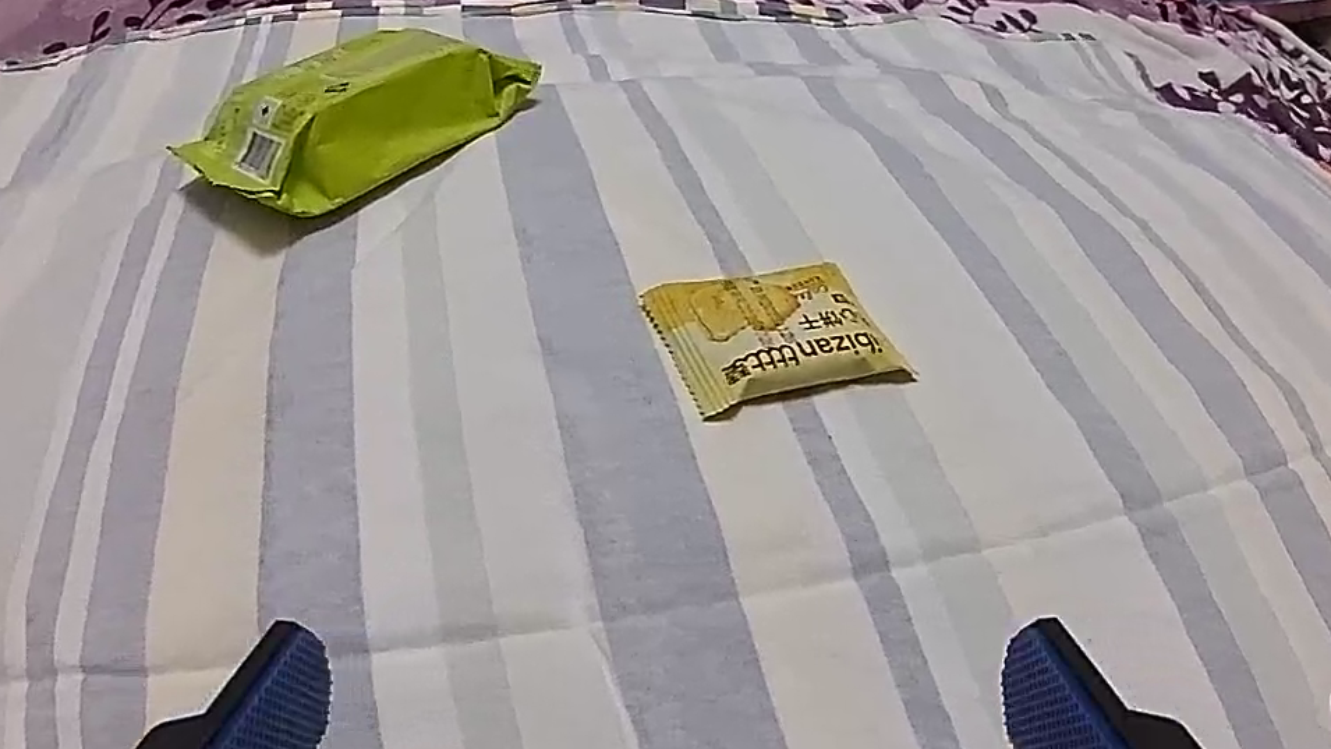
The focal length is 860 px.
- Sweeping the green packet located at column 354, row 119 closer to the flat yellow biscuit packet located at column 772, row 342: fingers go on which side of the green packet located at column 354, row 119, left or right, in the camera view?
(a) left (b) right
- a
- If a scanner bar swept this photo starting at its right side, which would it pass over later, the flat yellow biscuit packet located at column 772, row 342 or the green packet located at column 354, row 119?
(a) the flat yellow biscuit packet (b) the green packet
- b
